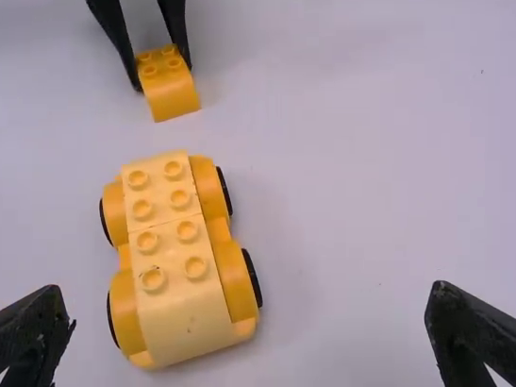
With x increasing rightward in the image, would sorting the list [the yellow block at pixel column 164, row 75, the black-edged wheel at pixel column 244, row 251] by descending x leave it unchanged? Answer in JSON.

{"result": "no"}

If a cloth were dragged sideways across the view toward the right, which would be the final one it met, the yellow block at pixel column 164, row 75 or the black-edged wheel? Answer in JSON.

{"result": "the black-edged wheel"}

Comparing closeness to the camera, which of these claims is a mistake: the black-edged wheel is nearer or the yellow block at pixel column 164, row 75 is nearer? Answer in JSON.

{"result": "the yellow block is nearer"}

